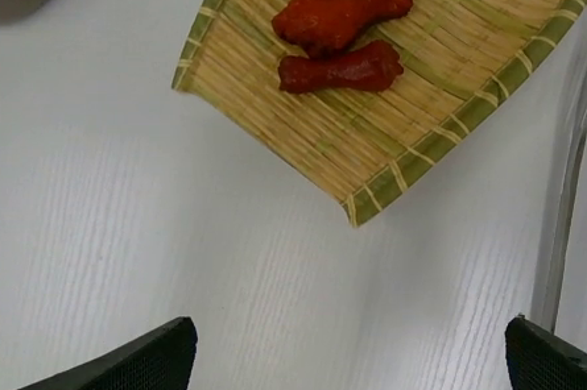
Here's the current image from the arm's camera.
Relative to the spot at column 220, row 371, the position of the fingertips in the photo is higher.
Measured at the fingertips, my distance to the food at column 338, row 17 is 7 inches.
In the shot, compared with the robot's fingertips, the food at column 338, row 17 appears higher.
